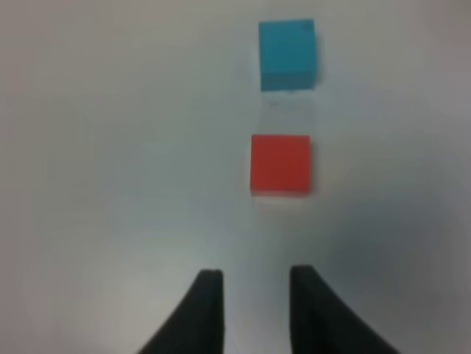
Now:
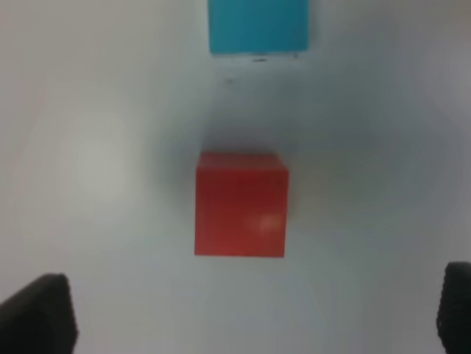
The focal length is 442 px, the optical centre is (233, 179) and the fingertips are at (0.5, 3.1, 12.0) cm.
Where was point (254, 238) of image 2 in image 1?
[288, 175]
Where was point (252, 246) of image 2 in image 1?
[287, 181]
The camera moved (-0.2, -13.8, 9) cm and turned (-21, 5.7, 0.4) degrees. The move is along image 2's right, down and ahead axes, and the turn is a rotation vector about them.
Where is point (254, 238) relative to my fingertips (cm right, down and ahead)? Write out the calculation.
Match in image 1: (288, 175)
Lens distortion: small
With the camera's turn undone = (288, 175) rotated by (21, -5.7, -0.4) degrees = (245, 5)
Disparity in y = 5 − 238 = -233 px
Pixels from centre = 5 − 179 = -174 px
Depth = (focal length × move down − pixels from centre × move ahead) ÷ disparity = (442 × (-13.8) − (-174) × 9) ÷ (-233) = (-6099.6 − (-1566)) ÷ (-233) = -4533.6 ÷ (-233) = 19.5 cm
Right of the camera = (x − centre x) × depth ÷ focal length = (254 − 233) × 19.5 ÷ 442 = 0.9 cm
Down from the camera = (y − centre y) × depth ÷ focal length = (238 − 179) × 19.5 ÷ 442 = 2.6 cm
From the fingertips = (right, down, depth) − fingertips = (0.9, 2.6, 19.5) − (0.5, 3.1, 12.0) = (0.4, -0.5, 7.5) cm
Is that point where the fingertips would close? no
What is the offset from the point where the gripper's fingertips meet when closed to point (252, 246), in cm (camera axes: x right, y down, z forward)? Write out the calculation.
Match in image 1: (287, 181)
Lens distortion: small
With the camera's turn undone = (287, 181) rotated by (21, -5.7, -0.4) degrees = (244, 12)
Disparity in y = 12 − 246 = -234 px
Pixels from centre = 12 − 179 = -167 px
Depth = (focal length × move down − pixels from centre × move ahead) ÷ disparity = (442 × (-13.8) − (-167) × 9) ÷ (-234) = (-6099.6 − (-1503)) ÷ (-234) = -4596.6 ÷ (-234) = 19.6 cm
Right of the camera = (x − centre x) × depth ÷ focal length = (252 − 233) × 19.6 ÷ 442 = 0.8 cm
Down from the camera = (y − centre y) × depth ÷ focal length = (246 − 179) × 19.6 ÷ 442 = 3.0 cm
From the fingertips = (right, down, depth) − fingertips = (0.8, 3.0, 19.6) − (0.5, 3.1, 12.0) = (0.3, -0.1, 7.6) cm
Is that point where the fingertips would close? no
